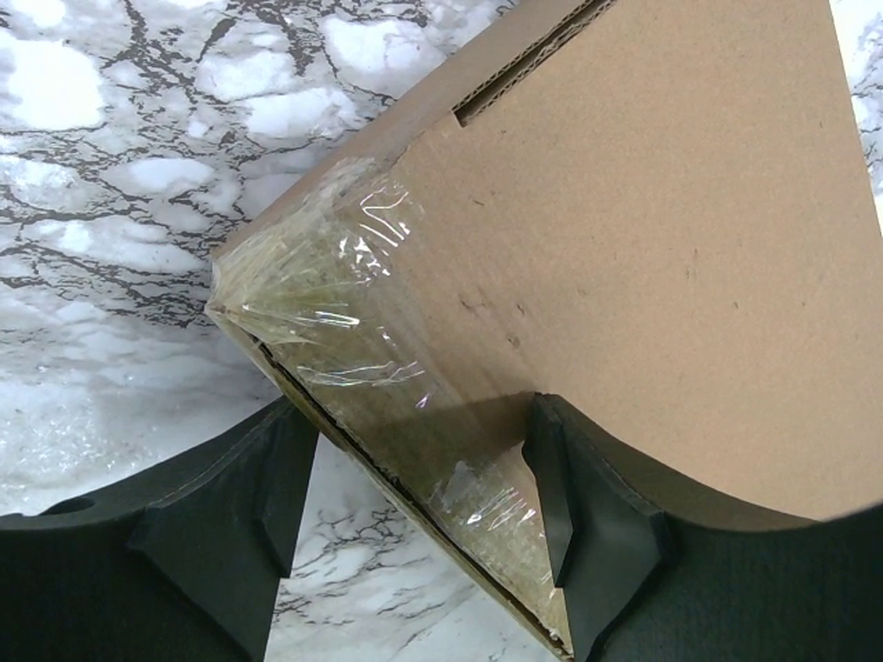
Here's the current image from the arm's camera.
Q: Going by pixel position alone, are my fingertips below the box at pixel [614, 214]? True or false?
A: True.
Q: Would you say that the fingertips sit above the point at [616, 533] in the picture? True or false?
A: True.
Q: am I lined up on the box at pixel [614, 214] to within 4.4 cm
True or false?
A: False.
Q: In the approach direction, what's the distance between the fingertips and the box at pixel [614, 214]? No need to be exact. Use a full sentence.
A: The forward distance from the fingertips along the approach axis to the box at pixel [614, 214] is 0.03 m.
